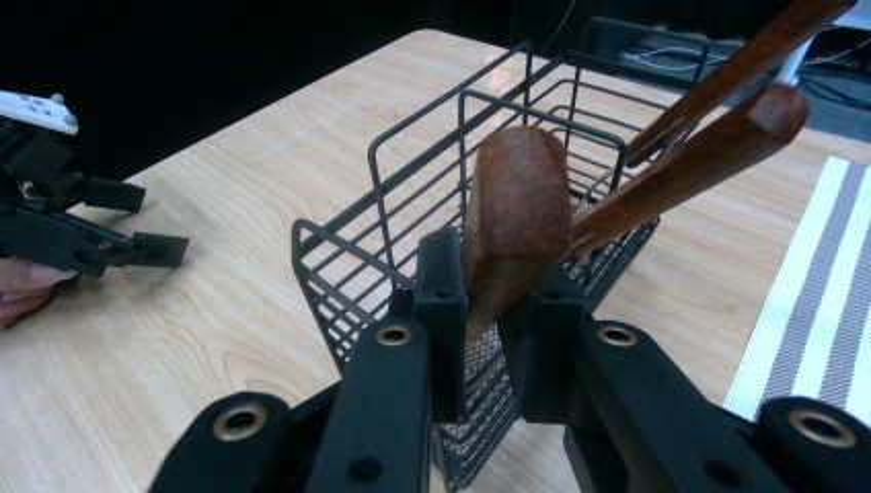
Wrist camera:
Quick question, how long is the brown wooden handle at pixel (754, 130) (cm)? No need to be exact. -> It's about 7 cm long.
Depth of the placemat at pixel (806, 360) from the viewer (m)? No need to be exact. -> 0.25 m or so.
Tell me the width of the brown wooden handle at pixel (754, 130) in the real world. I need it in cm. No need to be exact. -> Around 1 cm across.
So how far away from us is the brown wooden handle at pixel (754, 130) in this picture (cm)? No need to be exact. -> Close to 9 cm.
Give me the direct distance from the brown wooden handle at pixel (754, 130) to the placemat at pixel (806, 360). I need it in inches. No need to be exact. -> roughly 9 in
